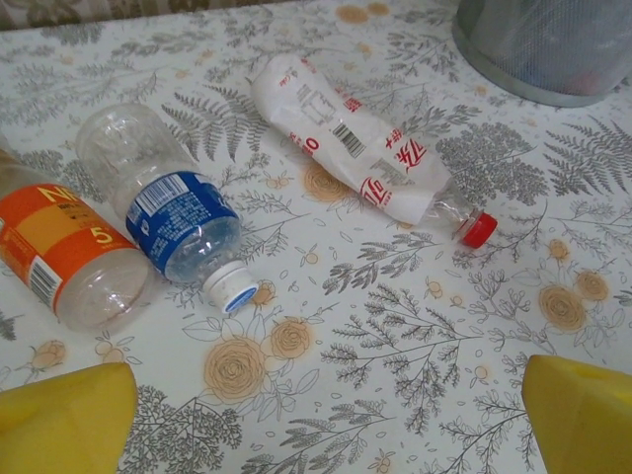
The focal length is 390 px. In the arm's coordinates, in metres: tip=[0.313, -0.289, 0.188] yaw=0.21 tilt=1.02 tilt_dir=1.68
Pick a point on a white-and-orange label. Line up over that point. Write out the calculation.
White-and-orange label: at (51, 234)
Spot straight below the gripper: (284, 439)
Gap right in the picture ≈ -0.141 m
Gap up in the picture ≈ 0.098 m
Picture right, in the arm's axes = (cos(yaw), sin(yaw)) = (cos(0.21), sin(0.21)) = (0.978, 0.208)
Picture up, in the arm's axes = (-sin(yaw), cos(yaw)) = (-0.208, 0.978)
Move = gap right × picture right + gap up × picture up = -0.141 × (0.978, 0.208) + 0.098 × (-0.208, 0.978) = (-0.158, 0.067) m
Goal = tip + move = (0.313, -0.289) + (-0.158, 0.067) = (0.155, -0.222) m
Length of the move = √((-0.158)² + 0.067²) = 0.172 m
Lined up before the move (within 0.02 m)? 0.172 ≥ 0.02, so no
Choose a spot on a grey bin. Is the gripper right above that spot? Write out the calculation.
Grey bin: at (560, 53)
Spot straight below the gripper: (284, 439)
Gap right in the picture ≈ 0.263 m
Gap up in the picture ≈ 0.342 m
Picture right, in the arm's axes = (cos(yaw), sin(yaw)) = (cos(0.21), sin(0.21)) = (0.978, 0.208)
Picture up, in the arm's axes = (-sin(yaw), cos(yaw)) = (-0.208, 0.978)
Move = gap right × picture right + gap up × picture up = 0.263 × (0.978, 0.208) + 0.342 × (-0.208, 0.978) = (0.186, 0.389) m
Goal = tip + move = (0.313, -0.289) + (0.186, 0.389) = (0.499, 0.100) m
Length of the move = √(0.186² + 0.389²) = 0.431 m
Lined up (within 0.02 m)? 0.431 ≥ 0.02, so no
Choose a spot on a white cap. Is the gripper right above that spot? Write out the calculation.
White cap: at (231, 286)
Spot straight below the gripper: (284, 439)
Gap right in the picture ≈ -0.039 m
Gap up in the picture ≈ 0.082 m
Picture right, in the arm's axes = (cos(yaw), sin(yaw)) = (cos(0.21), sin(0.21)) = (0.978, 0.208)
Picture up, in the arm's axes = (-sin(yaw), cos(yaw)) = (-0.208, 0.978)
Move = gap right × picture right + gap up × picture up = -0.039 × (0.978, 0.208) + 0.082 × (-0.208, 0.978) = (-0.055, 0.072) m
Goal = tip + move = (0.313, -0.289) + (-0.055, 0.072) = (0.258, -0.217) m
Length of the move = √((-0.055)² + 0.072²) = 0.091 m
Lined up (within 0.02 m)? 0.091 ≥ 0.02, so no
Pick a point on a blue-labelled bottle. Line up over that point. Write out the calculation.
Blue-labelled bottle: at (176, 214)
Spot straight below the gripper: (284, 439)
Gap right in the picture ≈ -0.075 m
Gap up in the picture ≈ 0.117 m
Picture right, in the arm's axes = (cos(yaw), sin(yaw)) = (cos(0.21), sin(0.21)) = (0.978, 0.208)
Picture up, in the arm's axes = (-sin(yaw), cos(yaw)) = (-0.208, 0.978)
Move = gap right × picture right + gap up × picture up = -0.075 × (0.978, 0.208) + 0.117 × (-0.208, 0.978) = (-0.098, 0.099) m
Goal = tip + move = (0.313, -0.289) + (-0.098, 0.099) = (0.215, -0.190) m
Length of the move = √((-0.098)² + 0.099²) = 0.139 m
Lined up before the move (within 0.02 m)? 0.139 ≥ 0.02, so no
